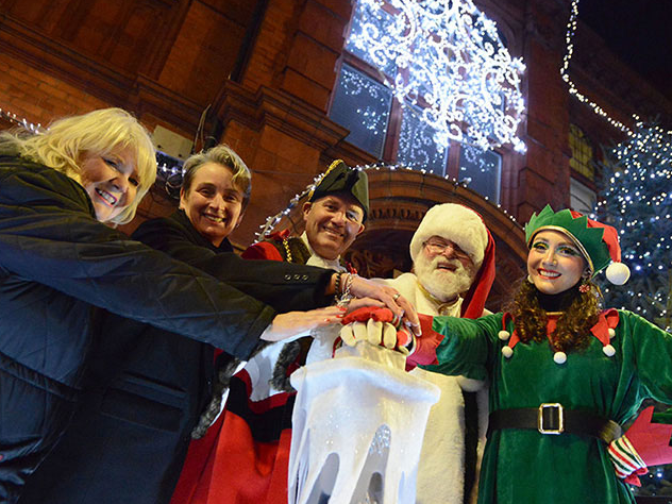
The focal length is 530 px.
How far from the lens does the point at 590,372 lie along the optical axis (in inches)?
73.5

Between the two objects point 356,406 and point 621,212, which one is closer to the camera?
point 356,406

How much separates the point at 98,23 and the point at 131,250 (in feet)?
20.3

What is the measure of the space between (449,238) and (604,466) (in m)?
1.14

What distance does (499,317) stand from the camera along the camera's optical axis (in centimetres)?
216

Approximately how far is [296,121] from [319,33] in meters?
1.47

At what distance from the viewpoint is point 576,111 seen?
34.3ft

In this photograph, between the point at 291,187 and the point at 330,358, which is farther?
the point at 291,187

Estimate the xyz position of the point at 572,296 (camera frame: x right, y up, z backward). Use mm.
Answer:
(964, -180, -2130)

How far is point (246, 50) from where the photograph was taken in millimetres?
6400

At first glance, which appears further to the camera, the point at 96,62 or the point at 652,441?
the point at 96,62

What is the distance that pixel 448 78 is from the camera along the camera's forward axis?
7994 millimetres

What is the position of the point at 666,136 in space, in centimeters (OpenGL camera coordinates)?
(473, 165, -753)

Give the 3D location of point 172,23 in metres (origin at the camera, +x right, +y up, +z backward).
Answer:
(-2.03, 2.84, -6.80)

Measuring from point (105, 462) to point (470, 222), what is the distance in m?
1.79

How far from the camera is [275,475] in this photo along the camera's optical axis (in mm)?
1802

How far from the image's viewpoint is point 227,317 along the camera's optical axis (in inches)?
52.9

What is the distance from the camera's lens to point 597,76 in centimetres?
1093

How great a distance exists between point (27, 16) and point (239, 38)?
2.34 meters

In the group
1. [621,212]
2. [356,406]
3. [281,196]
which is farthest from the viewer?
[621,212]

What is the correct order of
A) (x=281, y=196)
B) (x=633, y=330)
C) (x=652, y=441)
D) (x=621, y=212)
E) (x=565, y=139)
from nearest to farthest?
(x=652, y=441) < (x=633, y=330) < (x=281, y=196) < (x=621, y=212) < (x=565, y=139)

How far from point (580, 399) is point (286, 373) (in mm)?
1036

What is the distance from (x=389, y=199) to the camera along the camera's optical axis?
5.85 metres
